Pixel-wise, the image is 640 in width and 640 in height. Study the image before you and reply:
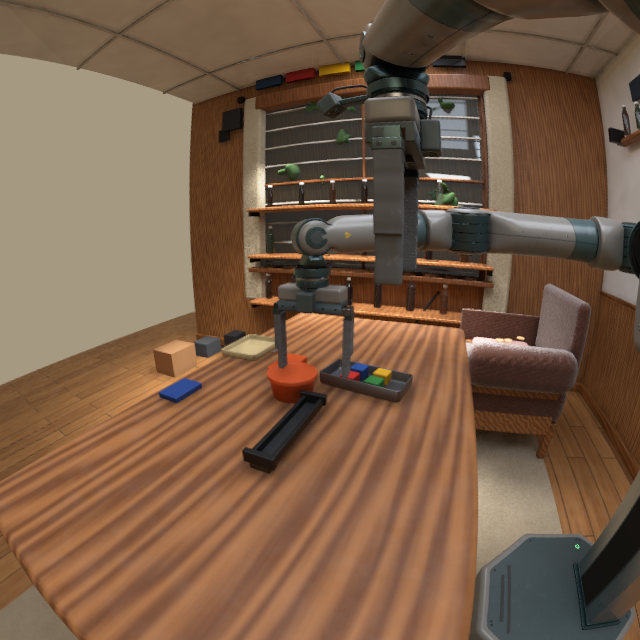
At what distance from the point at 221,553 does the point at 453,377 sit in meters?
0.661

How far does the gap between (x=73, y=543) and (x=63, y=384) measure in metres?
2.842

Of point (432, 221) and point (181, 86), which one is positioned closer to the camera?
point (432, 221)

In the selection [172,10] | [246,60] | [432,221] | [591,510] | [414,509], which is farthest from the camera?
[246,60]

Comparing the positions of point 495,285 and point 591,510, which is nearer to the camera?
point 591,510

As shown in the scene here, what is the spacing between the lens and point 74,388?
2.208m

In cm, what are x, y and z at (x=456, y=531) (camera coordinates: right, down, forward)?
(17.2, 26.7, 32.3)

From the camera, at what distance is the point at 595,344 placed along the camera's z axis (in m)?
1.940

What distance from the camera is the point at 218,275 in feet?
10.482

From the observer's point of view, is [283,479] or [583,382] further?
[583,382]

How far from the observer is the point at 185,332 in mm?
3796

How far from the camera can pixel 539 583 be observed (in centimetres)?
56.8

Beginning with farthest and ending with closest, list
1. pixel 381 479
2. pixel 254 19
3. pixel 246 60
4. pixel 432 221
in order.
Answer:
1. pixel 246 60
2. pixel 254 19
3. pixel 432 221
4. pixel 381 479

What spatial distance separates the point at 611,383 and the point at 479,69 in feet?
8.437

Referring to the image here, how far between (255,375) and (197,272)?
2.835m

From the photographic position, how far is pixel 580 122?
5.289 feet

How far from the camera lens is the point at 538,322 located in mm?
1878

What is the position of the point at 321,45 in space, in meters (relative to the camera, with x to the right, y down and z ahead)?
(0.011, -2.088, 1.845)

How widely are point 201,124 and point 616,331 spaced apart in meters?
4.166

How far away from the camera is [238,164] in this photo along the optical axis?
280.0cm

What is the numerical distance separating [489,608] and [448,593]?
2.175 feet

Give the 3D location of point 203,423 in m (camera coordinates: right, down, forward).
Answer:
(-0.223, 0.199, 0.573)

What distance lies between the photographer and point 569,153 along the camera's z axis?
5.696 feet
